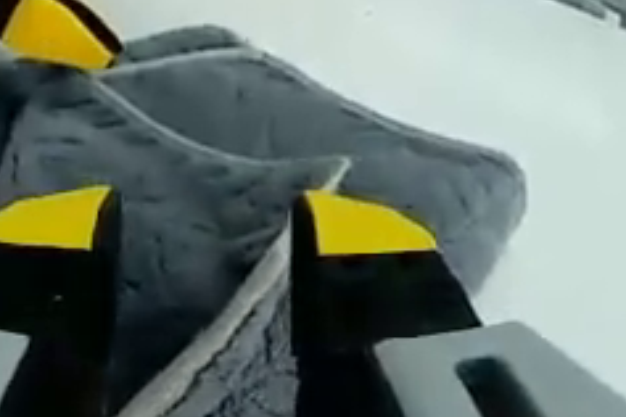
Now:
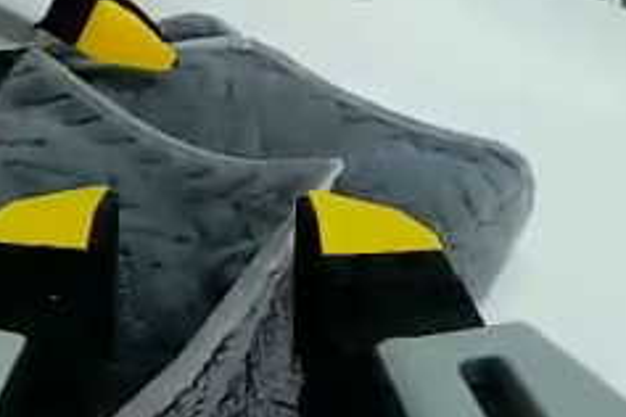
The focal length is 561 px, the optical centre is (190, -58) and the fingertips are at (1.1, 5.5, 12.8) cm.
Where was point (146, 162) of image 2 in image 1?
[171, 161]
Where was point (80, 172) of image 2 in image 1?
[111, 169]
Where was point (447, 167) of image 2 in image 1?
[444, 171]
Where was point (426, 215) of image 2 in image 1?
[422, 214]
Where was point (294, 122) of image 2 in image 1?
[302, 128]
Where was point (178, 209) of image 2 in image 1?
[199, 204]
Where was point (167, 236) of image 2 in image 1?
[189, 226]
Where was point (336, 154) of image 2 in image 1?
[343, 156]
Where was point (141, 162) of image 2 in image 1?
[166, 161]
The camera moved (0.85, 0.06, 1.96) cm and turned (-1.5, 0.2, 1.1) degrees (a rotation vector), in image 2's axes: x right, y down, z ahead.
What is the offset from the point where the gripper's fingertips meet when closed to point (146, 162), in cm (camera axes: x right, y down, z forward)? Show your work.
In image 1: (171, 161)
Lens distortion: large, but it has little effect on this depth
With the camera's turn undone = (171, 161) rotated by (1.5, -0.2, -1.1) degrees = (173, 145)
Shift in x = 173 - 146 = 27 px
Pixels from centre = 173 - 190 = -17 px
Depth = (focal length * move right - pixels from centre * move ahead) / shift = (561 * 0.85 - (-17) * 1.96) / 27 = (476.85 - (-33.32)) / 27 = 510.17 / 27 = 18.9 cm
Right of the camera ~ -1.6 cm
Down from the camera ~ 7.9 cm
Offset = (right, down, depth) - fingertips = (-1.6, 7.9, 18.9) - (1.1, 5.5, 12.8) = (-2.7, 2.4, 6.1) cm
Would the fingertips close on that exact spot? no
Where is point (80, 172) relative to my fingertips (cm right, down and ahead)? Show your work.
In image 1: (111, 169)
Lens distortion: too large to triangulate
Estimated depth ~ 17.7 cm
Right of the camera ~ -3.7 cm
Down from the camera ~ 7.9 cm
Offset = (right, down, depth) - fingertips = (-3.7, 7.9, 17.7) - (1.1, 5.5, 12.8) = (-4.8, 2.4, 4.9) cm
Would the fingertips close on that exact spot? no
